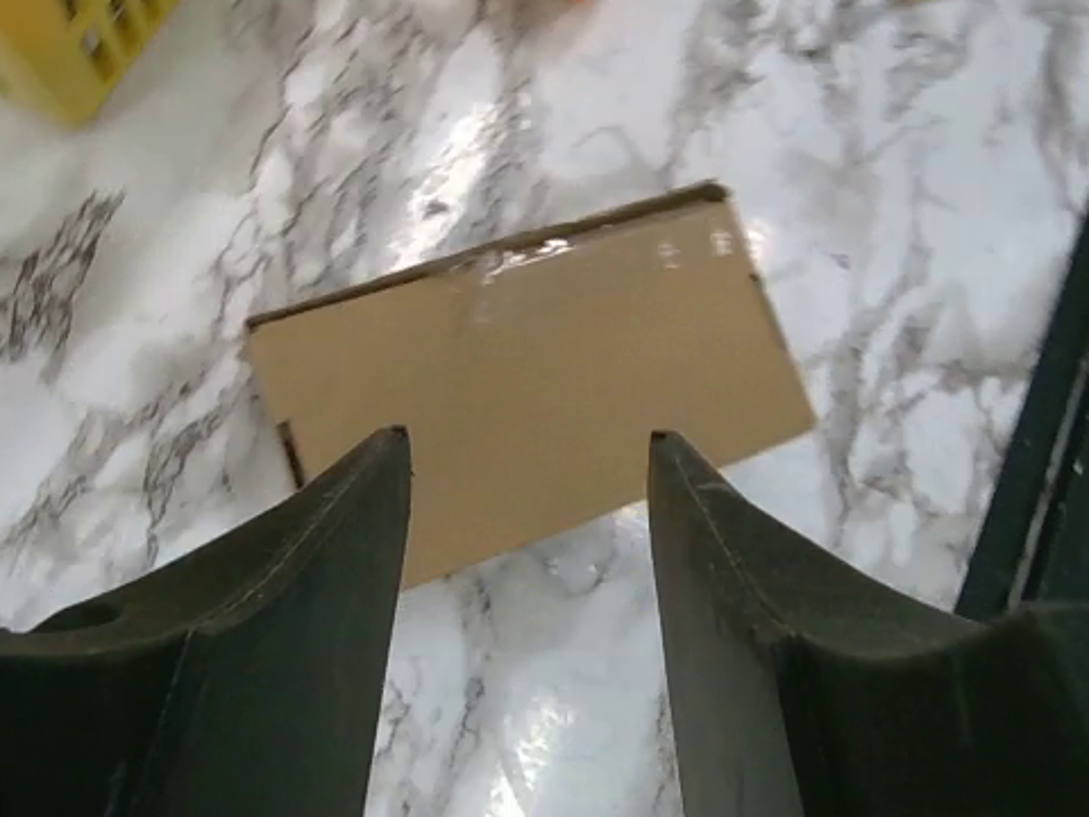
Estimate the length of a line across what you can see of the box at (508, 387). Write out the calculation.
True span ≈ 17.6 cm
Edges: (293, 466), (764, 295)
Apparent span = √((764 − 293)² + (466 − 295)²) = 501 px
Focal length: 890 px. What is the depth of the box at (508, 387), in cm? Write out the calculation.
Depth = focal length × true span / apparent span = 890 × 17.6 / 501 = 31.3 cm
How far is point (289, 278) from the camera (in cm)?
33.9
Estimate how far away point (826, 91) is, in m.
0.42
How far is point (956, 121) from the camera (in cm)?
43.9
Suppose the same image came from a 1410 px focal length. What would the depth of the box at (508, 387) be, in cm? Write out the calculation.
Depth = focal length × true span / apparent span = 1410 × 17.6 / 501 = 49.5 cm
